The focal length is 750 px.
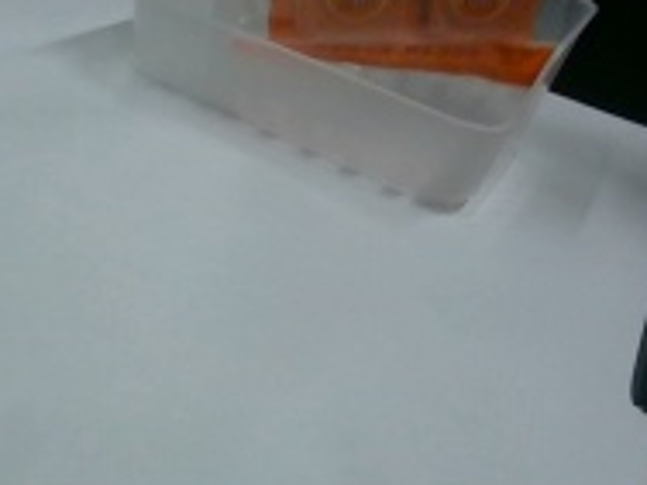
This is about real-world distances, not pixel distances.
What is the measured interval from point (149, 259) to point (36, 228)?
4.9 centimetres

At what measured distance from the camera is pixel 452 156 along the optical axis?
0.374m

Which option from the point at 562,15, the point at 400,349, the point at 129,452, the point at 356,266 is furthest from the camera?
the point at 562,15

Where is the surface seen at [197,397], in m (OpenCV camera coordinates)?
(-0.042, 0.051, 0.246)

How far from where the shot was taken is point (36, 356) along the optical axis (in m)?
0.239

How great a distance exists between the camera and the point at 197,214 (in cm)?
33.3

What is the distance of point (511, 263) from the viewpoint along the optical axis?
36.9cm

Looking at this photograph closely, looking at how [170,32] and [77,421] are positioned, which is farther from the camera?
[170,32]

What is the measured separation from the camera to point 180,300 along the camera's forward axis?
0.282 metres

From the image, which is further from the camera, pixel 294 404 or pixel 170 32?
pixel 170 32

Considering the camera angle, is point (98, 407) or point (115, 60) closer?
point (98, 407)

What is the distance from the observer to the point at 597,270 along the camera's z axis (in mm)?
386

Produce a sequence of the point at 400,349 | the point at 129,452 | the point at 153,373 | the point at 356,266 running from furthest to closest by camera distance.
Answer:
the point at 356,266
the point at 400,349
the point at 153,373
the point at 129,452

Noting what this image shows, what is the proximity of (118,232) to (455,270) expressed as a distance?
153 mm

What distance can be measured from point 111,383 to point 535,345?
175 millimetres

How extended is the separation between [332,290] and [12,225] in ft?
0.441

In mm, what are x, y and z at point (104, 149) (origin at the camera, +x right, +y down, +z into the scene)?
(-108, -46, 357)

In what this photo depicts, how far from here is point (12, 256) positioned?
0.902 ft

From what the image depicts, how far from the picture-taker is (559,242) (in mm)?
398

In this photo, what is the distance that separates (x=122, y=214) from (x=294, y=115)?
0.401ft

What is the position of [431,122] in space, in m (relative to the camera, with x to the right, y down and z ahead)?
(0.050, -0.057, 0.367)

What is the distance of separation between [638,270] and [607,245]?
0.064 ft

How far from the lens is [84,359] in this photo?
245mm
